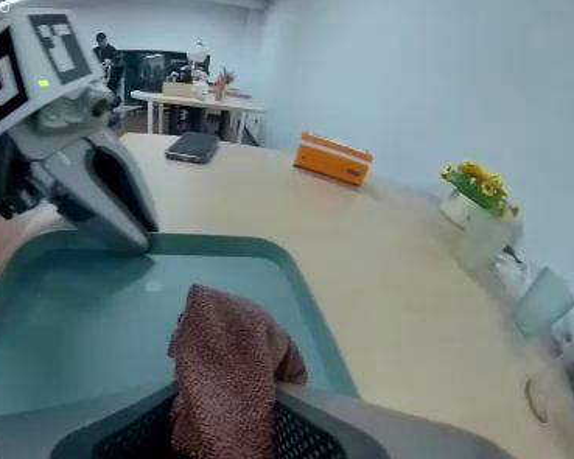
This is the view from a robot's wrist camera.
What's the depth to the bunched brown cloth at 224,358? (Unit: centimetres)
About 7.8 cm

Camera-wise, the surface at 81,371 or the surface at 246,190, which is closer?
The surface at 81,371

What's the distance to the surface at 408,381 from the camera position? (Unit: centimetres)
About 16.2 cm

Which is nearer in depth, the surface at 195,161 or the surface at 263,50?
The surface at 195,161

Which is nearer in depth, the surface at 307,411 or the surface at 106,192?
The surface at 307,411

what's the real distance the bunched brown cloth at 224,358 to the surface at 246,190
(Unit: centimetres)
About 29.0 cm

